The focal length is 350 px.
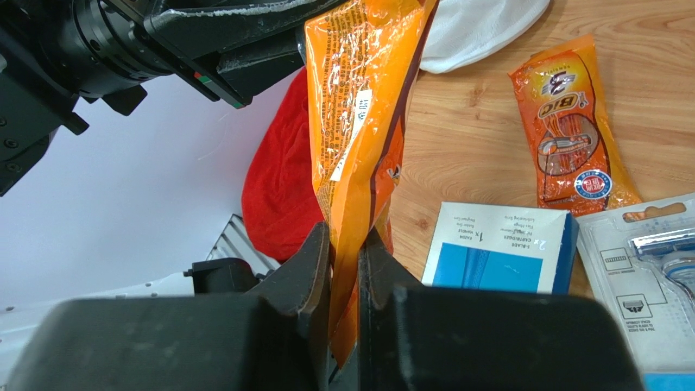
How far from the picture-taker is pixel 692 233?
0.237 meters

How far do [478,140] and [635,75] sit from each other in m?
0.145

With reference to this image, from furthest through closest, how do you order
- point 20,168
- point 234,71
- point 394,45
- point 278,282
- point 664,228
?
point 664,228, point 20,168, point 234,71, point 394,45, point 278,282

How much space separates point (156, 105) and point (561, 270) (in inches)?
23.39

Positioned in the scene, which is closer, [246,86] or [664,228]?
[246,86]

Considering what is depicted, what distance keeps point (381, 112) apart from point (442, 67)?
358 mm

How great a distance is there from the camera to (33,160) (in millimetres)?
209

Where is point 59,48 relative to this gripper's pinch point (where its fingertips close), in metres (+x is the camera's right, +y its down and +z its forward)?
(-0.158, -0.099, 0.045)

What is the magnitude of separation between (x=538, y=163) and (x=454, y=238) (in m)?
0.100

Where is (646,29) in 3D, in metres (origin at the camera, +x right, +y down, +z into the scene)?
(0.280, -0.153, 0.320)

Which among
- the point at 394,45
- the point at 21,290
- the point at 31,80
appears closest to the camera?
the point at 394,45

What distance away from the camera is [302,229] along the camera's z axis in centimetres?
50.5

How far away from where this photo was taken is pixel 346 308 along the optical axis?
0.116 meters

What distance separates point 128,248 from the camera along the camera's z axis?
61.3 cm

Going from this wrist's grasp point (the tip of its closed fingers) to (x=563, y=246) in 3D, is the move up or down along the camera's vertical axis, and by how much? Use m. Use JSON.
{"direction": "down", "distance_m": 0.022}

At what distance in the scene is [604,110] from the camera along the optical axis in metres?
0.302

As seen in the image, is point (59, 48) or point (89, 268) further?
point (89, 268)

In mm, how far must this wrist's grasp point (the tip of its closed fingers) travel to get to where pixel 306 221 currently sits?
360

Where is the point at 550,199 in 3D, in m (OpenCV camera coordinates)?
(0.180, 0.004, 0.302)

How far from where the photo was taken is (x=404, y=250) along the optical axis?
0.400 meters

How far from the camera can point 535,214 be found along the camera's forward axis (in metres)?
0.282

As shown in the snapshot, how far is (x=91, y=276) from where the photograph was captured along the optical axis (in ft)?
1.940

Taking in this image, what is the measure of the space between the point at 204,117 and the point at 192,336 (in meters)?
0.645

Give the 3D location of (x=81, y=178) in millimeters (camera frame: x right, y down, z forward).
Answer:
(-407, -25, 539)

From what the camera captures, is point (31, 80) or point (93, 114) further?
point (93, 114)

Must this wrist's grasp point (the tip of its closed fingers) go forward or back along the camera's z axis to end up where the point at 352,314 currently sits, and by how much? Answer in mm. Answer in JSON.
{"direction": "back", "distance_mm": 32}

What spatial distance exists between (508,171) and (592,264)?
118 millimetres
